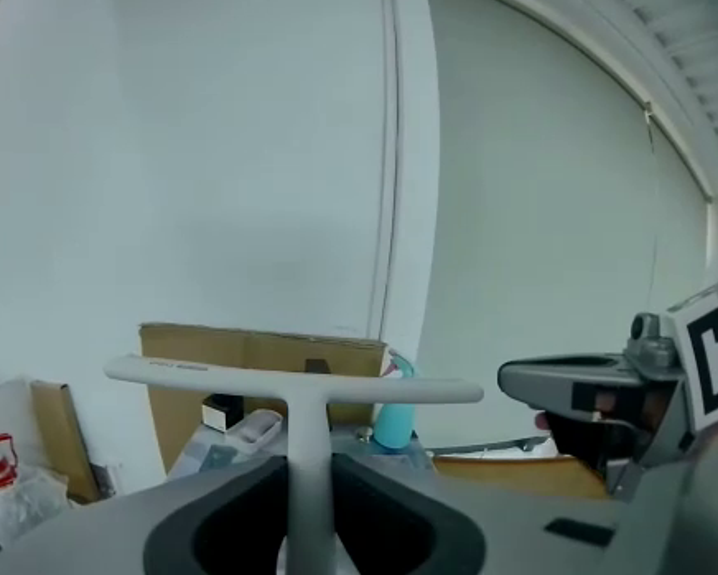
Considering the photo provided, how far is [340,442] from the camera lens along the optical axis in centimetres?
45.1

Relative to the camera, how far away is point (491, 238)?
833 millimetres

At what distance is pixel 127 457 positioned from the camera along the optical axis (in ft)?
1.475

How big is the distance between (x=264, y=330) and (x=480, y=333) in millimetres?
728

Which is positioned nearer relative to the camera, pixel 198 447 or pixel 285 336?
pixel 198 447

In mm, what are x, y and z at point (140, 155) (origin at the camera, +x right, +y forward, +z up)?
(-483, 427, 342)

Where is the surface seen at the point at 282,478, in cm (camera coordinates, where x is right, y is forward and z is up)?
(-2.8, 7.7, -7.6)

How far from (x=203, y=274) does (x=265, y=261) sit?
14.6 centimetres

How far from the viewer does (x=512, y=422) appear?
963mm

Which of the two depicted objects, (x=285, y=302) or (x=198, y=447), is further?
(x=285, y=302)

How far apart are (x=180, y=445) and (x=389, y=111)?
991 millimetres

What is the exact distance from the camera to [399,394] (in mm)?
132

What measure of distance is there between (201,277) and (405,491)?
564 mm

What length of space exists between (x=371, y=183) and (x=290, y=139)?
19.9 centimetres

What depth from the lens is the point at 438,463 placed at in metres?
0.588

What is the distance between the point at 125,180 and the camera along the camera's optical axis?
0.423m

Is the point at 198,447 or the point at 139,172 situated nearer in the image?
the point at 198,447

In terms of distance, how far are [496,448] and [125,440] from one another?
148.3 cm

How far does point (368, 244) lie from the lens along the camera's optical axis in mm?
560

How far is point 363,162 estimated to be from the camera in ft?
1.787

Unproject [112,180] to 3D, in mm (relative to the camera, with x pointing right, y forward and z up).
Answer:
(-566, 413, 298)
